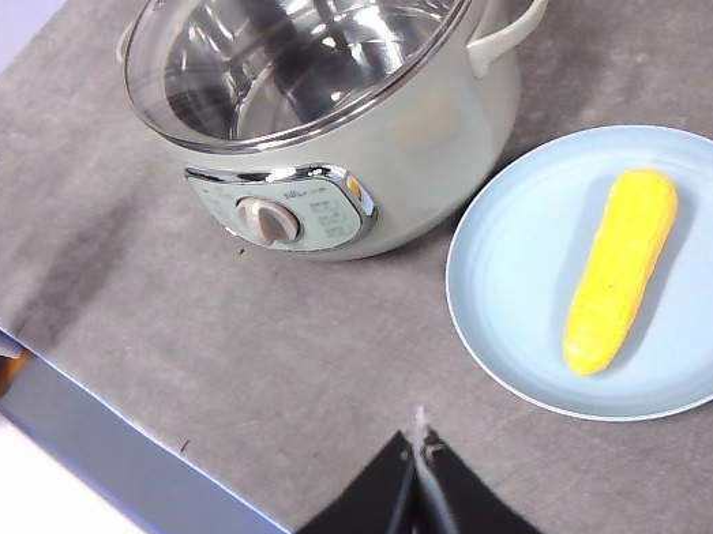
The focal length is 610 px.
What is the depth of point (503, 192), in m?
0.416
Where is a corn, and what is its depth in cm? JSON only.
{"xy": [620, 270], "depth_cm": 34.5}
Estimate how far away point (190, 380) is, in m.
0.451
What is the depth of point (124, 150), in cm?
59.3
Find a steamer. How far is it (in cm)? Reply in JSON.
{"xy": [378, 124], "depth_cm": 33.3}
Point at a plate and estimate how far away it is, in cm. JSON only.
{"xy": [516, 308], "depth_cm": 39.2}
